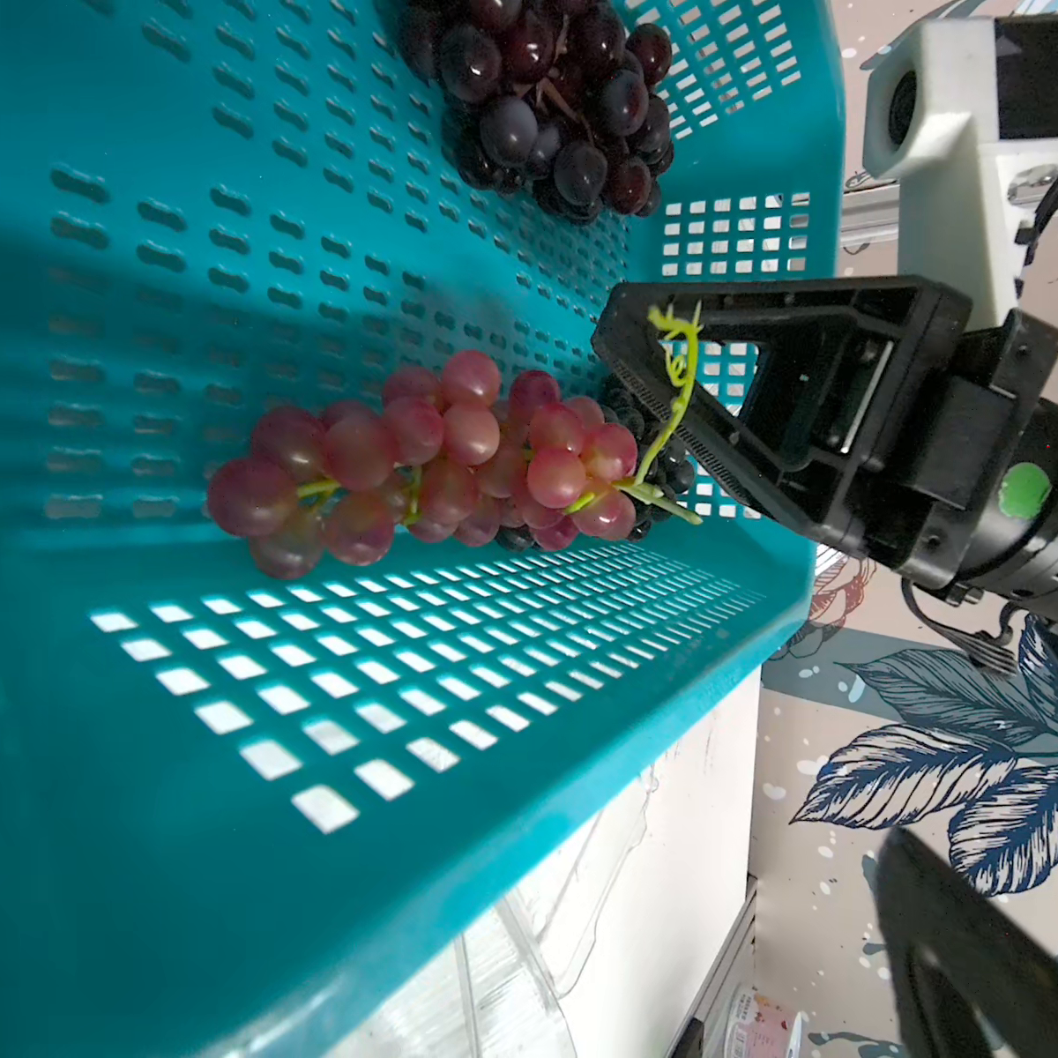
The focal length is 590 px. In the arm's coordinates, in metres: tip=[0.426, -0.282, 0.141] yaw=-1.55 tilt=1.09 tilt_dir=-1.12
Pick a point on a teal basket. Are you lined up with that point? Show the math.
Teal basket: at (129, 152)
Going straight down, the gripper lands at: (512, 826)
Error right in the picture ~ -0.007 m
Error up in the picture ~ 0.124 m
Picture right, in the arm's axes = (cos(yaw), sin(yaw)) = (cos(-1.55), sin(-1.55)) = (0.021, -1.000)
Picture up, in the arm's axes = (-sin(yaw), cos(yaw)) = (1.000, 0.021)
Move = error right * picture right + error up * picture up = -0.007 * (0.021, -1.000) + 0.124 * (1.000, 0.021) = (0.124, 0.010) m
Goal = tip + move = (0.426, -0.282) + (0.124, 0.010) = (0.550, -0.272) m
Length of the move = sqrt(0.124**2 + 0.010**2) = 0.124 m
Lined up (within 0.02 m)? 0.124 >= 0.02, so no
